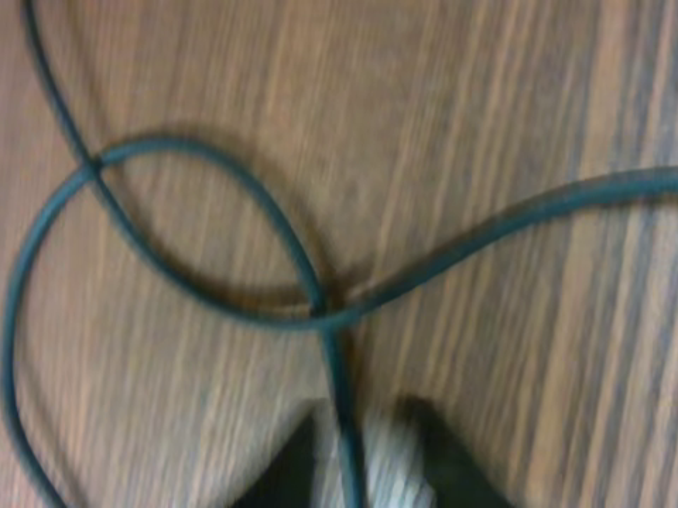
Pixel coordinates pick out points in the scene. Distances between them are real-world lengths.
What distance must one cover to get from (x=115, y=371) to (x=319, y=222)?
0.245 feet

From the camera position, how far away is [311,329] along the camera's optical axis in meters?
0.106

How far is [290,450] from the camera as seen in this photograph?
7.0 cm

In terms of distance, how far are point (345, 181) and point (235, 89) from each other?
4.0 centimetres

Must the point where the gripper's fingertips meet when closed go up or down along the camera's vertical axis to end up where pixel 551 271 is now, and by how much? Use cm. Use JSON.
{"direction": "up", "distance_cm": 3.1}

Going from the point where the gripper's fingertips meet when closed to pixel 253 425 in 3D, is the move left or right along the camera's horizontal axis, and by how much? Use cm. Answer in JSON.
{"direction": "left", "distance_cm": 2.9}

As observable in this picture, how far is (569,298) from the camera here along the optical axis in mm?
87

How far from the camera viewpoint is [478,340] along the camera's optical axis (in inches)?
3.69

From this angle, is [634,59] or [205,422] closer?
[634,59]

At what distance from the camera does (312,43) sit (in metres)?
0.111

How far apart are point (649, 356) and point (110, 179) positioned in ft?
0.460

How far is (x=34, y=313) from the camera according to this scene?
0.147 m

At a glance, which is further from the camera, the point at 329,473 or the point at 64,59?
the point at 64,59

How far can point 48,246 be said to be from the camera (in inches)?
5.72

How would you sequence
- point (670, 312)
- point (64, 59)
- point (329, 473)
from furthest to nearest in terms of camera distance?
point (64, 59), point (329, 473), point (670, 312)

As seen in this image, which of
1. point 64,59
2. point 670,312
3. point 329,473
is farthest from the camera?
point 64,59

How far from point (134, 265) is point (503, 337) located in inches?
3.90

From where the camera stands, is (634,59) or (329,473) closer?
(634,59)

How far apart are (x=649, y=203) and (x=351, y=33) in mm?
74

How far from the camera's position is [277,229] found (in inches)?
4.38

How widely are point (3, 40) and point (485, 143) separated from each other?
15.8cm

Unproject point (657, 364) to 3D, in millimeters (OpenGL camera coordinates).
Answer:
(60, -21, -81)

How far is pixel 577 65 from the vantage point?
0.286ft

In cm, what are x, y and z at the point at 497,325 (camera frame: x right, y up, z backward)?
(3.3, -1.5, -9.2)

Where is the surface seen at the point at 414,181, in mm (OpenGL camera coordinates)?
(17, 16, -100)

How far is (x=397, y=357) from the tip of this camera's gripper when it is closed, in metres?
0.014

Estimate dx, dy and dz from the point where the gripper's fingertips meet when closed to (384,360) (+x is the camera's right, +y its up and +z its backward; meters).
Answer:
(0.003, 0.011, -0.007)
